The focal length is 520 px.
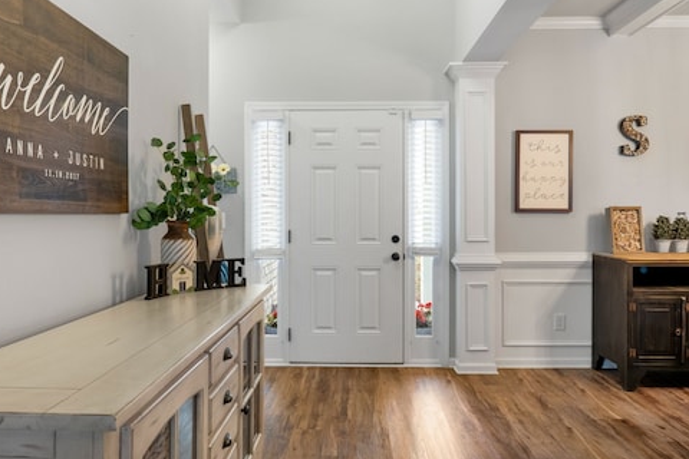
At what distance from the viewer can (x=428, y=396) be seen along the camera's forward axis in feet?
11.7

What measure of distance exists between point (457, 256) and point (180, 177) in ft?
8.08

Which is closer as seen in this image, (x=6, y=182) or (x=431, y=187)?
(x=6, y=182)

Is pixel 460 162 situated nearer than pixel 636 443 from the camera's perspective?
No

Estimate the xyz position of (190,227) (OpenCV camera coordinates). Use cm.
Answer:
(-66, -1, 224)

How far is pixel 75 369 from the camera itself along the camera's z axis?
1141 mm

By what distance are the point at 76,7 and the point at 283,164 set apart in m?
2.54

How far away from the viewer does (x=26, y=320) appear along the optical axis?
1485 mm

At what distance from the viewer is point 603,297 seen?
13.3ft

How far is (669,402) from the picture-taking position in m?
3.50

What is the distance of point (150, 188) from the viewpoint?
240 centimetres

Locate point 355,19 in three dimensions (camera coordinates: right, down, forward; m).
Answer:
(0.09, -1.69, 4.18)

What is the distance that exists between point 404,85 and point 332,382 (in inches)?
93.2

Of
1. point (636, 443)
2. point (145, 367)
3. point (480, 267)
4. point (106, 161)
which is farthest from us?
point (480, 267)

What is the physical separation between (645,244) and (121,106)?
13.0 ft

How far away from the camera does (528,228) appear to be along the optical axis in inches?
168

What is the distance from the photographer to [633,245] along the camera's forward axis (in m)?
4.12

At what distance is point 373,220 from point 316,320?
0.94 m

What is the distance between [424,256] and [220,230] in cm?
200

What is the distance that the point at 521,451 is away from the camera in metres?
2.73

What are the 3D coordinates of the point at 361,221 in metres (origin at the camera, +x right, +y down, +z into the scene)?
(0.13, -0.07, 4.23)

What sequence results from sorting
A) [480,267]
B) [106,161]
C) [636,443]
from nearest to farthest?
[106,161]
[636,443]
[480,267]

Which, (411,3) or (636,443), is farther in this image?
(411,3)
